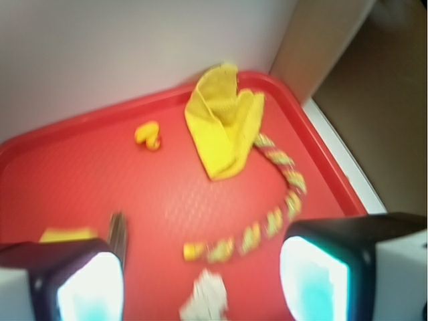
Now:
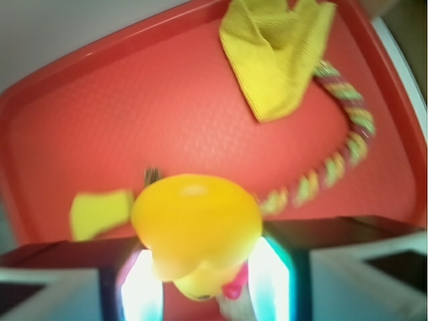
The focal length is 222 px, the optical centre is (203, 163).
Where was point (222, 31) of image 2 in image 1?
[186, 112]
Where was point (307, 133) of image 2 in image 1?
[252, 190]
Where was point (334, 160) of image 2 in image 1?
[274, 213]
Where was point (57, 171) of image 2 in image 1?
[36, 211]
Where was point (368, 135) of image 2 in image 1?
[301, 192]
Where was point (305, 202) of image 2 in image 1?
[250, 250]
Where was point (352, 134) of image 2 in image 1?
[289, 192]
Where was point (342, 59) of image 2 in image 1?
[279, 134]
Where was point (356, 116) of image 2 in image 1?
[290, 177]
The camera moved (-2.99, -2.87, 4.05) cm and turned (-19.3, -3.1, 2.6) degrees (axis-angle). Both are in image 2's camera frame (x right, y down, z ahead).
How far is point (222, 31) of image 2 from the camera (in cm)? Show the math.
Match in image 1: (186, 112)
Lens distortion: small
Without the rotation = (186, 112) rotated by (19.3, 3.1, -2.6) degrees = (192, 24)
Parallax in x = 192 - 222 = -30 px
Pixels from centre = 192 - 203 = -11 px
Depth = (focal length · move right - pixels from centre · move ahead) / parallax = (222 · (-2.99) - (-11) · 4.05) / (-30) = (-663.78 - (-44.55)) / (-30) = -619.23 / (-30) = 20.6 cm
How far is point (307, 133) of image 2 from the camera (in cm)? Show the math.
Match in image 1: (252, 190)
Lens distortion: small
Without the rotation = (252, 190) rotated by (19.3, 3.1, -2.6) degrees = (265, 112)
Parallax in x = 265 - 307 = -42 px
Pixels from centre = 265 - 203 = 62 px
Depth = (focal length · move right - pixels from centre · move ahead) / parallax = (222 · (-2.99) - 62 · 4.05) / (-42) = (-663.78 - 251.1) / (-42) = -914.88 / (-42) = 21.8 cm
